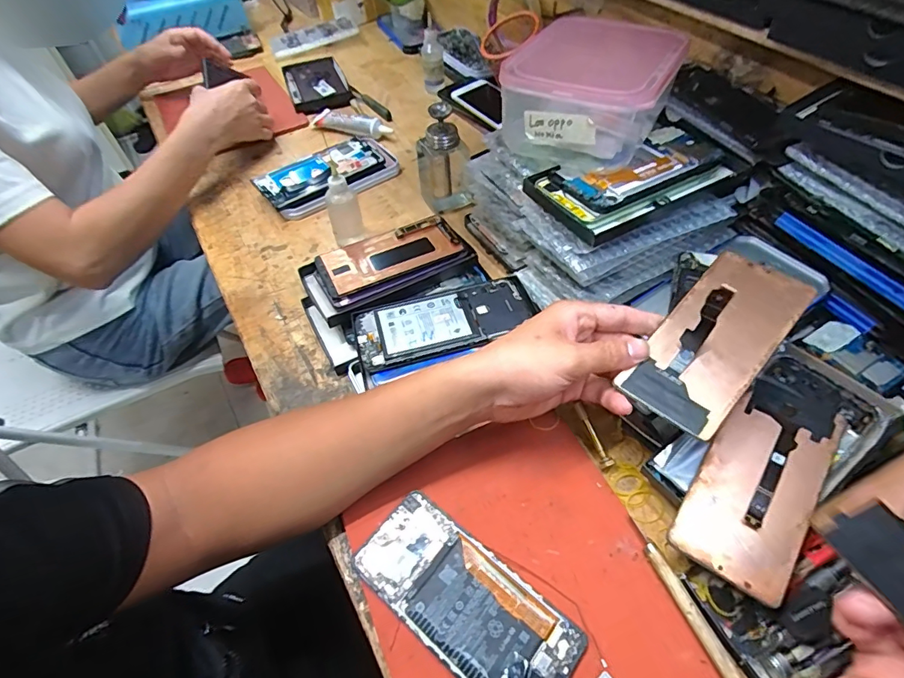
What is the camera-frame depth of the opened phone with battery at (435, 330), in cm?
44.5
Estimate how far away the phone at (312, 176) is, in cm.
63.3
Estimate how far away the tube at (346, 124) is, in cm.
70.9
